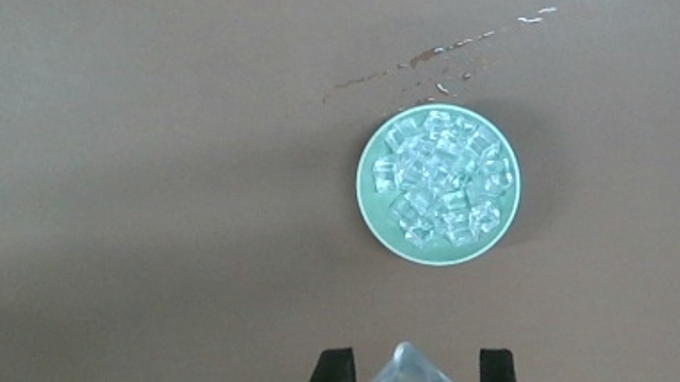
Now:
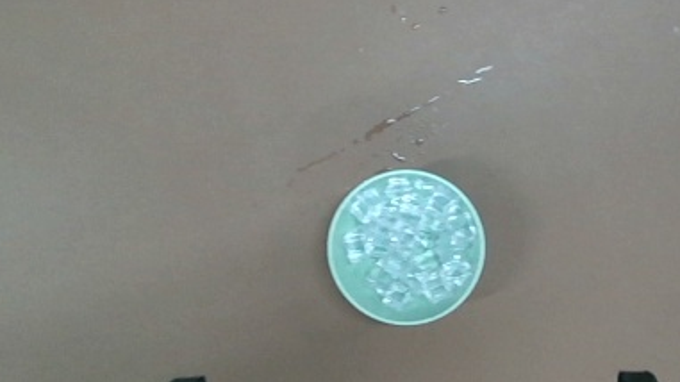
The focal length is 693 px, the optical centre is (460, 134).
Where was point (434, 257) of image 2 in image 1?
[464, 199]
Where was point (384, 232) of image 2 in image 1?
[417, 166]
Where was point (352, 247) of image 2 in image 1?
[381, 175]
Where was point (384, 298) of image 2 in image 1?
[407, 233]
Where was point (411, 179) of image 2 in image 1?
[452, 115]
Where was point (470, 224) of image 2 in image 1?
[507, 171]
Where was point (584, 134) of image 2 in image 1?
[641, 95]
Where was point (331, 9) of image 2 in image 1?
out of view
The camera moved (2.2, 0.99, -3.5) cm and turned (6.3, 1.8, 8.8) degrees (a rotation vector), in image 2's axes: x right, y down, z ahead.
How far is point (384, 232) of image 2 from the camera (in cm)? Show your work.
Same point in image 1: (417, 166)
Lens distortion: small
Without the rotation = (417, 166) rotated by (-6.3, -1.8, -8.8) degrees = (406, 251)
Shift in x = 406 - 384 = 22 px
Pixels from centre = 406 - 460 = -54 px
Depth = (focal length * move right - pixels from centre * move ahead) / shift = (693 * 2.2 - (-54) * (-3.5)) / 22 = (1524.6 - 189) / 22 = 1335.6 / 22 = 60.7 cm
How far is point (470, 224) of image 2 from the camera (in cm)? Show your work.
Same point in image 1: (507, 171)
Lens distortion: small
Without the rotation = (507, 171) rotated by (-6.3, -1.8, -8.8) degrees = (497, 242)
Shift in x = 497 - 470 = 27 px
Pixels from centre = 497 - 460 = 37 px
Depth = (focal length * move right - pixels from centre * move ahead) / shift = (693 * 2.2 - 37 * (-3.5)) / 27 = (1524.6 - (-129.5)) / 27 = 1654.1 / 27 = 61.3 cm
